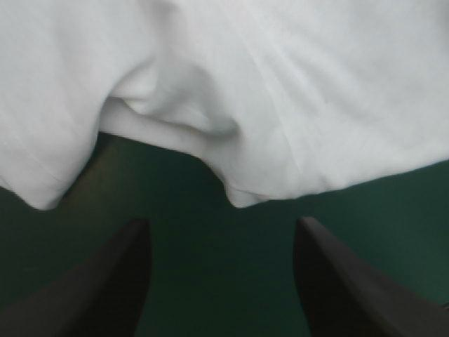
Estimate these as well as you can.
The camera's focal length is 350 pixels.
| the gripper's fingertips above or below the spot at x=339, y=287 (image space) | above |
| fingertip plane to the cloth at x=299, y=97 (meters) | 0.063 |
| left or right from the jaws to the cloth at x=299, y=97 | right |
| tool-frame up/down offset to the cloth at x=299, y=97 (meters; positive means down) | -0.037 |
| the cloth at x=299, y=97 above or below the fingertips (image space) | above |
